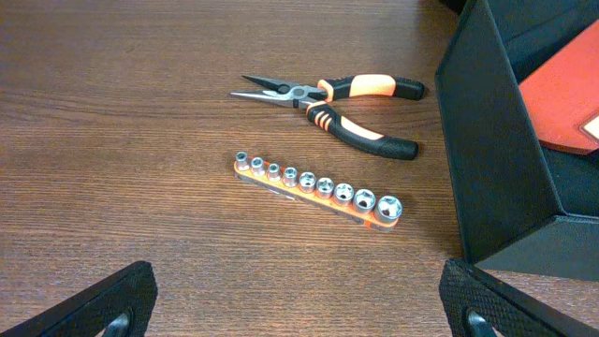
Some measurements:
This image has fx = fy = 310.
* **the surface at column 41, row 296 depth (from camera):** 18.8 centimeters.
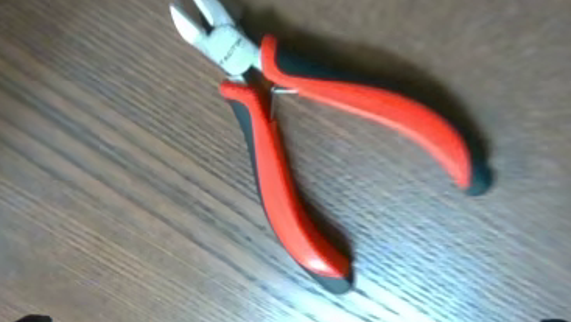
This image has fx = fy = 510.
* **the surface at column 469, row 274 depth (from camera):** 17.8 centimeters.
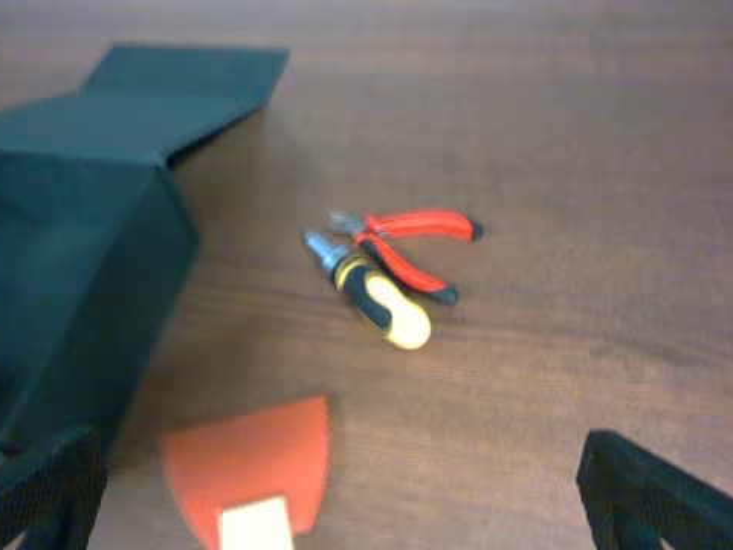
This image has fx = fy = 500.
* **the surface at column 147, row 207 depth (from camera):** 29.0 centimeters.
